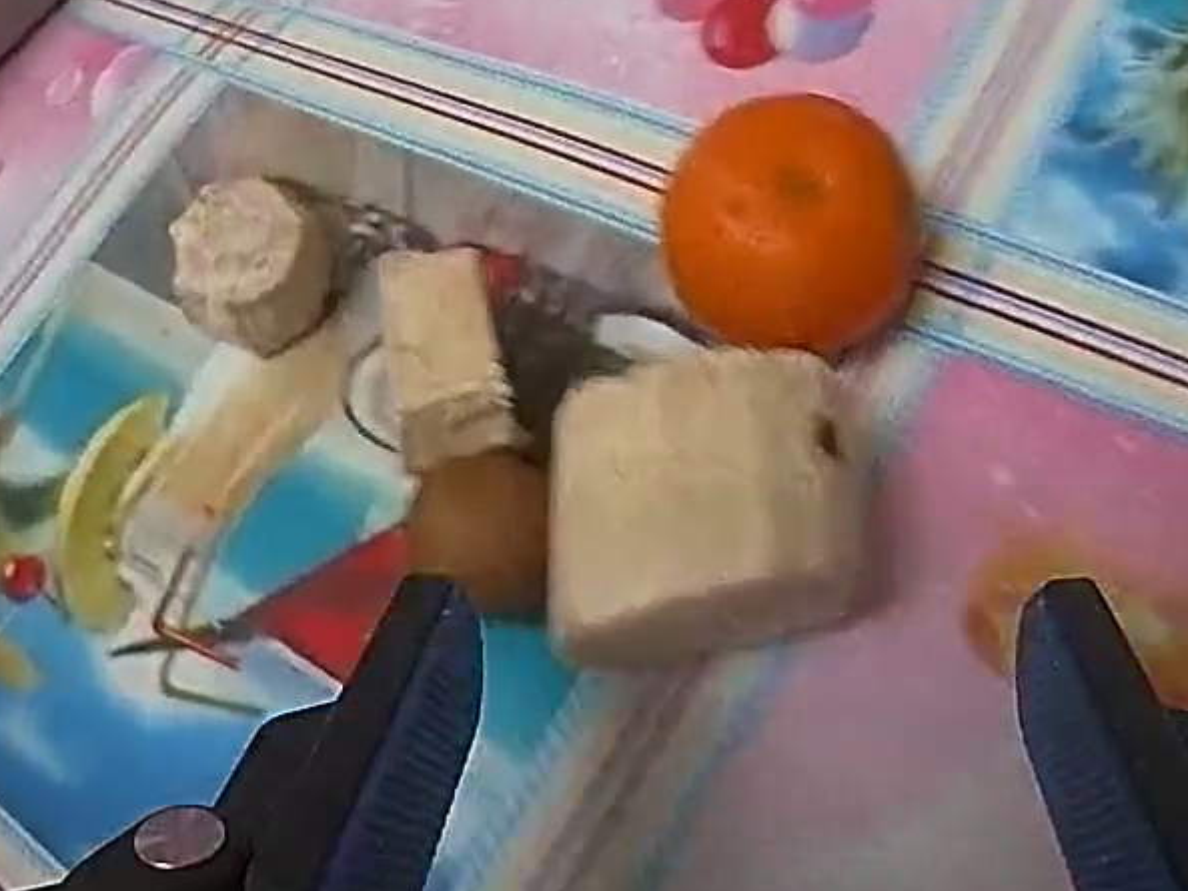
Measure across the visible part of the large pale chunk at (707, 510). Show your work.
Real size ≈ 3.4 cm
Endpoints: (553, 510), (864, 510)
Size in pixels = 864 − 553 = 311 px
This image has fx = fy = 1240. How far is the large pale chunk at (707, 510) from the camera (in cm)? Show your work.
Depth = focal length × real size ÷ size in pixels = 1240 × 3.4 ÷ 311 = 13.6 cm
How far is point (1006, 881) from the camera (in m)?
0.130
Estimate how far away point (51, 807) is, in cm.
14.4
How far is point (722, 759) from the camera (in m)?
0.143
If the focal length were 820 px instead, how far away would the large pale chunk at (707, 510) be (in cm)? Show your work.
Depth = focal length × real size ÷ size in pixels = 820 × 3.4 ÷ 311 = 9.0 cm
